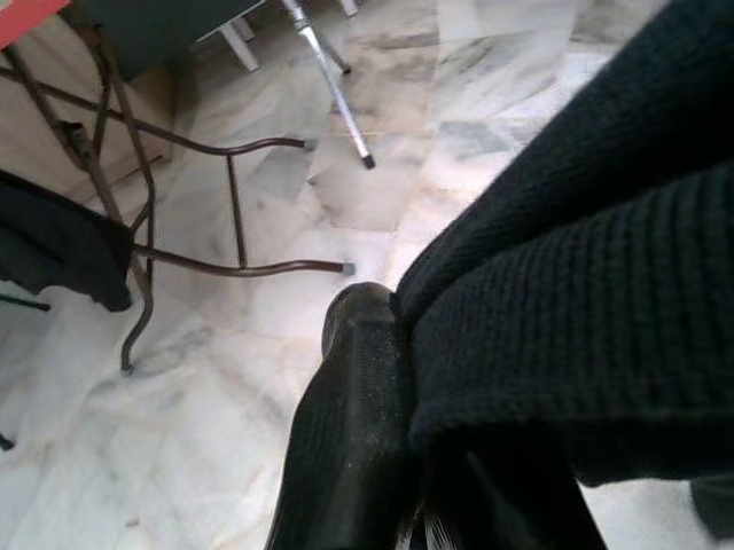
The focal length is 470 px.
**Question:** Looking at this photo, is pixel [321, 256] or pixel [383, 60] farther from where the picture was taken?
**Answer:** Probably pixel [383, 60].

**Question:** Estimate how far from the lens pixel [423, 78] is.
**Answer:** Somewhere near 116.0 centimetres.

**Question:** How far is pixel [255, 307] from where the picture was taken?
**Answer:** It's 101.5 centimetres away.

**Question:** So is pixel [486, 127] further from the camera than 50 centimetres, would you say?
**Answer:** yes

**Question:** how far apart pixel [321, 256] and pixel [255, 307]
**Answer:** 18.4 centimetres or so.

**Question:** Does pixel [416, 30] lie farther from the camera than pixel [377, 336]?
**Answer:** yes

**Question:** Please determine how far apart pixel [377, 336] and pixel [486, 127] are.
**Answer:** Straight line: 102.6 centimetres.

